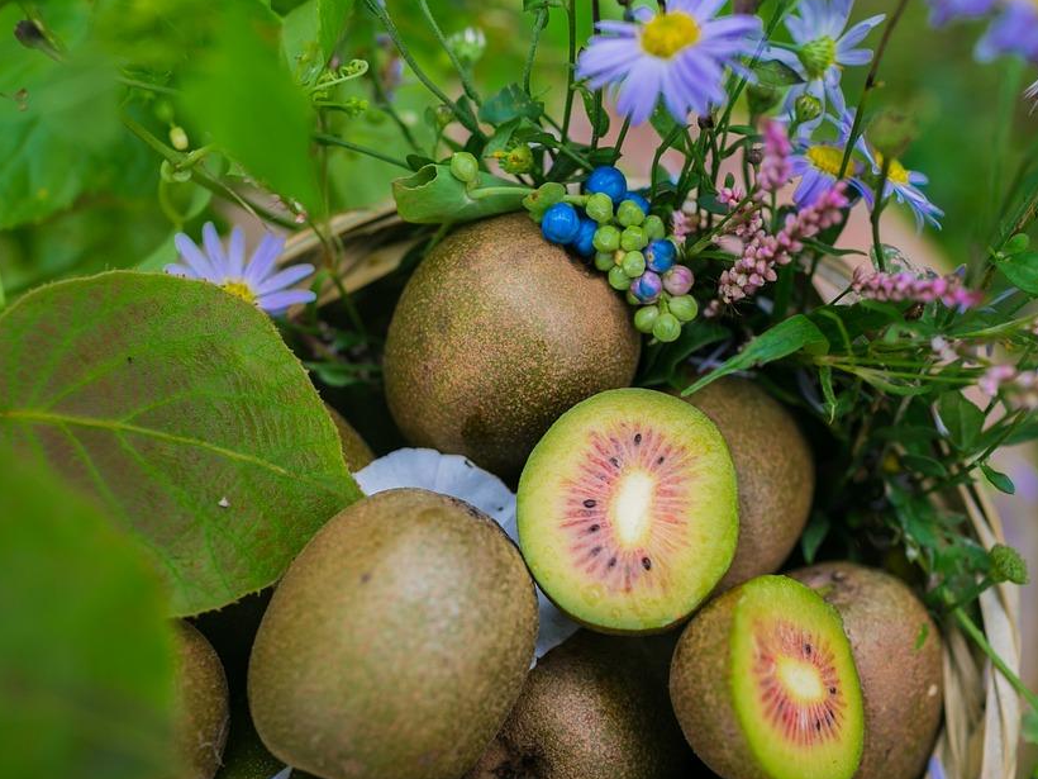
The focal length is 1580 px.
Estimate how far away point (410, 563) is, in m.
0.284
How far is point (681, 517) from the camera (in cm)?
30.5
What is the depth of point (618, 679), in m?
0.324
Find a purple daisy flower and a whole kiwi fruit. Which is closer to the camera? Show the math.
Purple daisy flower: pixel (1027, 18), depth ≈ 23.3 cm
Whole kiwi fruit: pixel (395, 644), depth ≈ 28.0 cm
Compare the depths: 23.3 < 28.0
Closer to the camera: purple daisy flower
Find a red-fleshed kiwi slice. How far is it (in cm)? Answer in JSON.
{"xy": [629, 509], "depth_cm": 30.5}
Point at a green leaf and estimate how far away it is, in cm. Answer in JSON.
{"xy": [170, 424], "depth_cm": 30.1}
